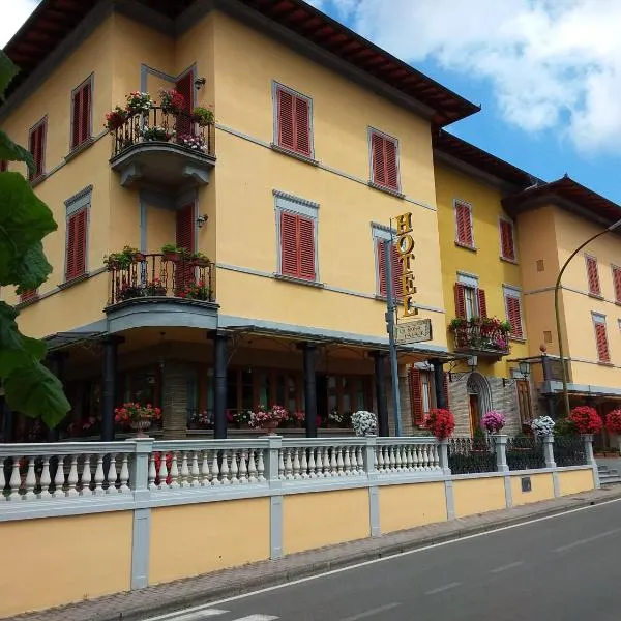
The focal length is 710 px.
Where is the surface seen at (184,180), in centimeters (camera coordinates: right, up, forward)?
(-286, 295, 1622)

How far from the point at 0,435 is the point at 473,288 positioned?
15.9 m

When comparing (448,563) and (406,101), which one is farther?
(406,101)

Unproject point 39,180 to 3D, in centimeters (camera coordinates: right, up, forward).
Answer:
(-710, 341, 1872)

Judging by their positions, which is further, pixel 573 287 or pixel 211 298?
pixel 573 287

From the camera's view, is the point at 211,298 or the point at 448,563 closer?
the point at 448,563

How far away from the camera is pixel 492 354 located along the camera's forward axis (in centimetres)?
2389

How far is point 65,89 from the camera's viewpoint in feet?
60.0

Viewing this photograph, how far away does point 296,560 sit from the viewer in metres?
10.9

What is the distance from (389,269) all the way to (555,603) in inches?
363

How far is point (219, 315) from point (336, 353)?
4996 millimetres

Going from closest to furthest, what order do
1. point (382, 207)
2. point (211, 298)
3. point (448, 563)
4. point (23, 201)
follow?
point (23, 201) → point (448, 563) → point (211, 298) → point (382, 207)

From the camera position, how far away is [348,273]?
730 inches

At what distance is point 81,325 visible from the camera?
1603 cm

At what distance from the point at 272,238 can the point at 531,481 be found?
906 cm

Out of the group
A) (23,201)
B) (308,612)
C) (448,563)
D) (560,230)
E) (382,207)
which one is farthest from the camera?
(560,230)

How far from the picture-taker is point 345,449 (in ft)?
43.5

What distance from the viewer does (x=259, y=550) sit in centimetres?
1102

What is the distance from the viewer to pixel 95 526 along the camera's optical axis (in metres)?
9.02

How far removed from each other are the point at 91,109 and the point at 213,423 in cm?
803

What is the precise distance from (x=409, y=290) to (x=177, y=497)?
10331mm

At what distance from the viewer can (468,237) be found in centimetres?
2562

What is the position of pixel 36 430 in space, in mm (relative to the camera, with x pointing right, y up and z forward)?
(-6879, -3004, 17938)
